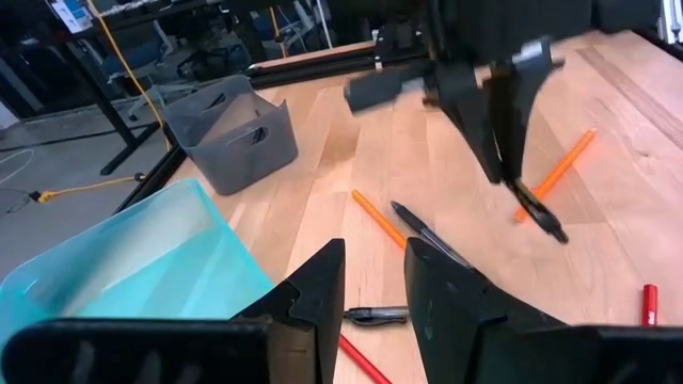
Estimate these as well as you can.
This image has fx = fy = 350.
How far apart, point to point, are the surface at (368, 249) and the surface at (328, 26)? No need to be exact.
About 0.85 m apart.
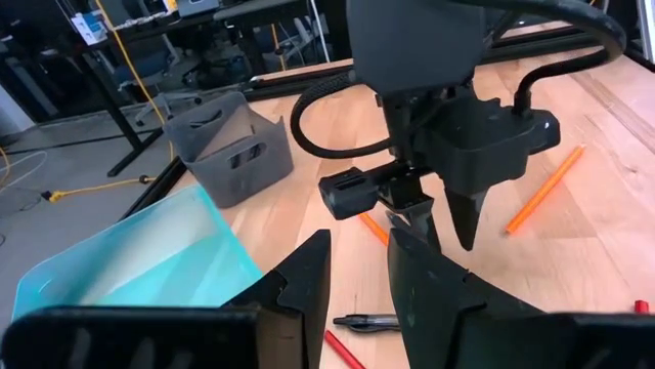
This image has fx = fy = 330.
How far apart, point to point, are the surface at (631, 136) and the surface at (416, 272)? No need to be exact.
About 0.44 m apart.
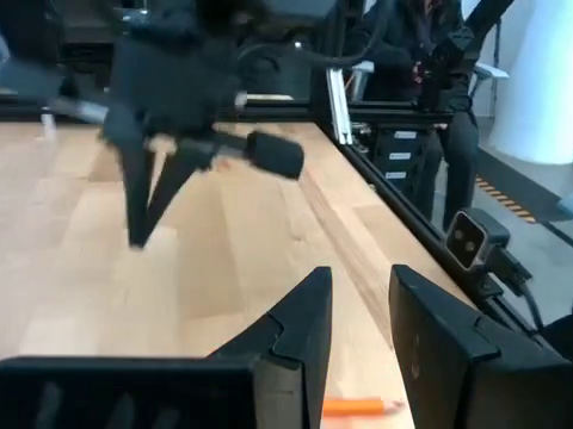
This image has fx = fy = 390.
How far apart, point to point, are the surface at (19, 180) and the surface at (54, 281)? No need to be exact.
About 0.19 m apart.
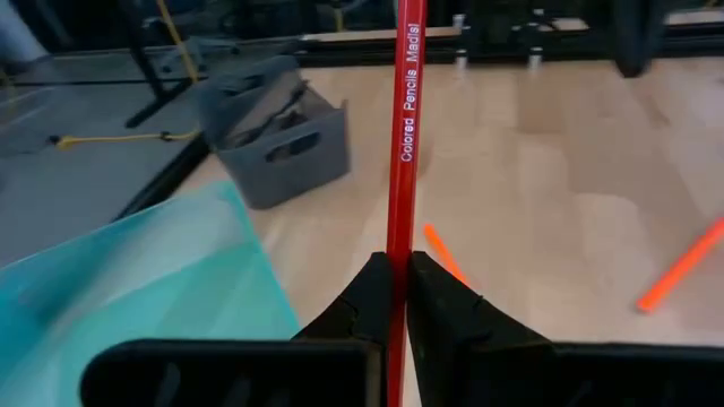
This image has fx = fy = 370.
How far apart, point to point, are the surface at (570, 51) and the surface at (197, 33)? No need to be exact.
About 3.72 m apart.
